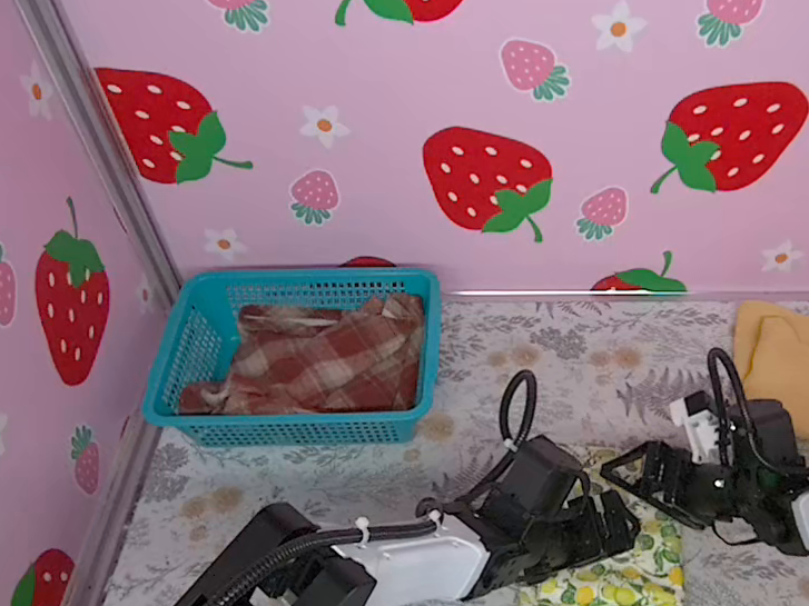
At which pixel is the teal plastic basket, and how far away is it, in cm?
(204, 325), 113.4 cm
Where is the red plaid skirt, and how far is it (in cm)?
(356, 358), 110.7 cm
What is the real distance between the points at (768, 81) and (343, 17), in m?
0.53
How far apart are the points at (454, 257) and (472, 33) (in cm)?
34.3
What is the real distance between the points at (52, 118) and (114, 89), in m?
0.08
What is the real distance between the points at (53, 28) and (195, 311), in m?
0.38
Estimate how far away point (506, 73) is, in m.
1.00
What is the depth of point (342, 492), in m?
1.03
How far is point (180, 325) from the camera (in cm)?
107.4
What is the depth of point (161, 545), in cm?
98.1
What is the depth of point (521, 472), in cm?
75.0
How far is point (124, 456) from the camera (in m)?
1.11
